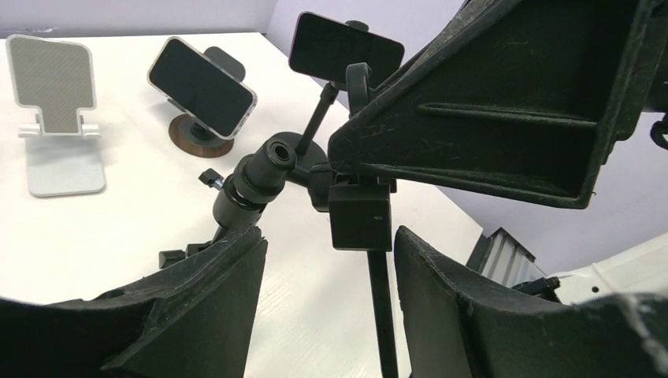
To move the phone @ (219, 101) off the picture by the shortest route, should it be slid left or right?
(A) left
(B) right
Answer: A
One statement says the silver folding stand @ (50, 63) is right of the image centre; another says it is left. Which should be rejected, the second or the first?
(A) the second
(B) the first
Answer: B
